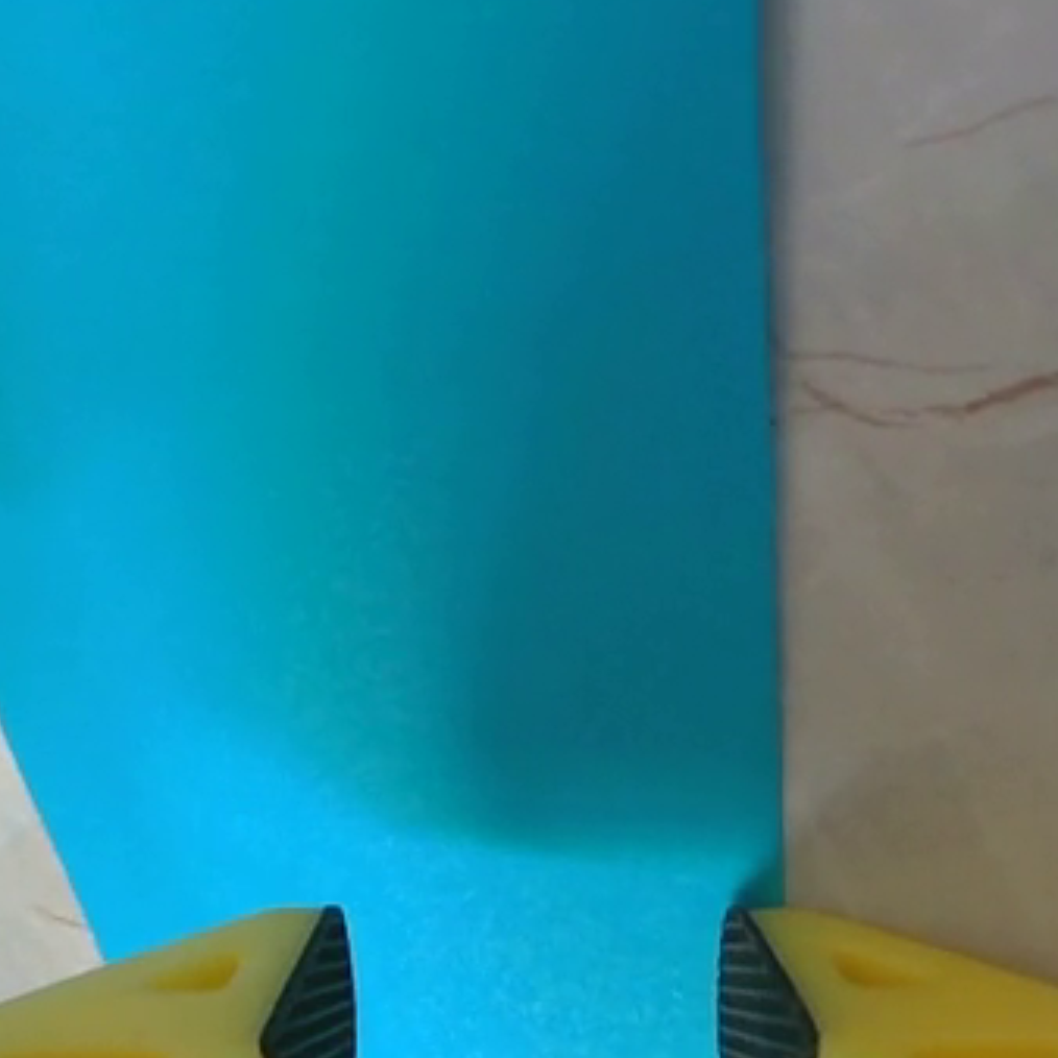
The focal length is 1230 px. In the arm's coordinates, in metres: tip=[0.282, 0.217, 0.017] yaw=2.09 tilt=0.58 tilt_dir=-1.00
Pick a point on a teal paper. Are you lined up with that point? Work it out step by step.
Teal paper: pixel (277, 111)
Where the gripper would land: (593, 899)
Offset right in the picture ≈ -0.024 m
Offset up in the picture ≈ 0.060 m
Picture right, in the arm's axes = (cos(yaw), sin(yaw)) = (cos(2.09), sin(2.09)) = (-0.496, 0.868)
Picture up, in the arm's axes = (-sin(yaw), cos(yaw)) = (-0.868, -0.496)
Move = offset right × picture right + offset up × picture up = -0.024 × (-0.496, 0.868) + 0.060 × (-0.868, -0.496) = (-0.040, -0.051) m
New position = tip + move = (0.282, 0.217) + (-0.040, -0.051) = (0.242, 0.166) m
Distance to move = √((-0.040)² + (-0.051)²) = 0.065 m
Lined up (within 0.02 m)? 0.065 ≥ 0.02, so no
